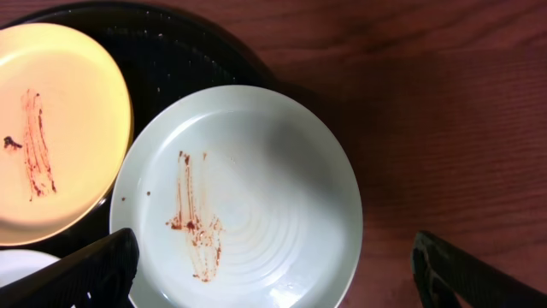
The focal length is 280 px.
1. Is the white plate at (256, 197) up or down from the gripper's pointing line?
To aim directly at the white plate at (256, 197), the end effector must shift, in its own frame, down.
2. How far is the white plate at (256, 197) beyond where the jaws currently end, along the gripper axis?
In the pointing direction, the distance still to close between the jaws and the white plate at (256, 197) is 11.2 centimeters.
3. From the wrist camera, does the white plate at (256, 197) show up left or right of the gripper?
For alignment with the white plate at (256, 197), the direction of travel is left.
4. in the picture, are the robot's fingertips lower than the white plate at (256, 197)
Yes.
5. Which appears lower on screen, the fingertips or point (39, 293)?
In the image, point (39, 293) appears lower than the fingertips.
